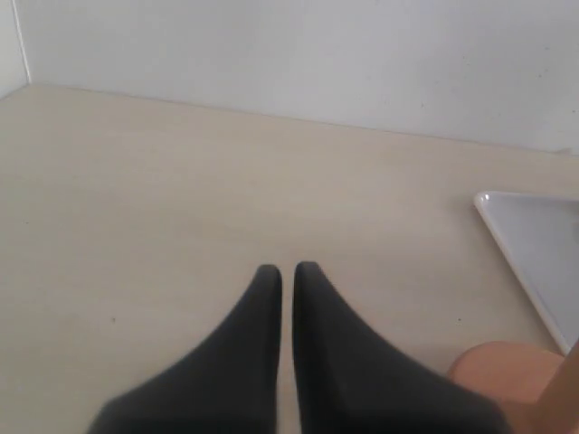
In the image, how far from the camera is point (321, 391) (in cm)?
6.2

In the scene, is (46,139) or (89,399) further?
(46,139)

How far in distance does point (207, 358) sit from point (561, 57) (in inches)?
26.80

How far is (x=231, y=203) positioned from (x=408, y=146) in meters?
0.299

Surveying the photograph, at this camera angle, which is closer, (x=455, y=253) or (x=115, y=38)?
(x=455, y=253)

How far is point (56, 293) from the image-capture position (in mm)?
353

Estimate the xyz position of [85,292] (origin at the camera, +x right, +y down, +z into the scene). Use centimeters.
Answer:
(-16.1, 7.6, 35.7)

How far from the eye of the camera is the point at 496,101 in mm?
641

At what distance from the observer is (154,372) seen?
0.304 metres

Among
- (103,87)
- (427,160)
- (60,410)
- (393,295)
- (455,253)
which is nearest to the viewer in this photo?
(60,410)

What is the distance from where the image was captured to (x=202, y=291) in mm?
369

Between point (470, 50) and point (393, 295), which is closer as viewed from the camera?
point (393, 295)

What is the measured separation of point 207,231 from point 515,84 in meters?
0.476

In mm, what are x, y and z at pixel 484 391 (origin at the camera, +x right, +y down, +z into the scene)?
(126, 124, 287)

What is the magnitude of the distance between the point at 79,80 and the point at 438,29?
0.536 meters

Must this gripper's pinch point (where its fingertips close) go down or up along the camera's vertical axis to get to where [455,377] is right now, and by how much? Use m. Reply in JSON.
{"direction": "down", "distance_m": 0.092}

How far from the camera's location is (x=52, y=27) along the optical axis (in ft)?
2.153

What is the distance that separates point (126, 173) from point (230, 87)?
0.771 ft

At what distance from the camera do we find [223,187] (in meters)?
0.507

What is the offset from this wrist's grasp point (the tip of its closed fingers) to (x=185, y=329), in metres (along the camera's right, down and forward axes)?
(-0.079, 0.068, 0.216)

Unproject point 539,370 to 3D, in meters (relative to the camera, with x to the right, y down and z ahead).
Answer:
(0.166, 0.114, 0.296)

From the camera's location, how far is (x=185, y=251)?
40.8 cm

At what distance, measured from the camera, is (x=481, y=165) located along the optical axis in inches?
24.20

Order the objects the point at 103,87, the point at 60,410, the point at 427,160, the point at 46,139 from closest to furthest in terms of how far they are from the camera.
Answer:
1. the point at 60,410
2. the point at 46,139
3. the point at 427,160
4. the point at 103,87

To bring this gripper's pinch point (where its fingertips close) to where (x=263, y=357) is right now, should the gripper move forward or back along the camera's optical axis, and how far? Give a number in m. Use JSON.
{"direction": "back", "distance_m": 0.048}

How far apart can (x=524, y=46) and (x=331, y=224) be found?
1.230ft

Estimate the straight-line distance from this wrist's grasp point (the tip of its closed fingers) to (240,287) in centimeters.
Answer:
26.4
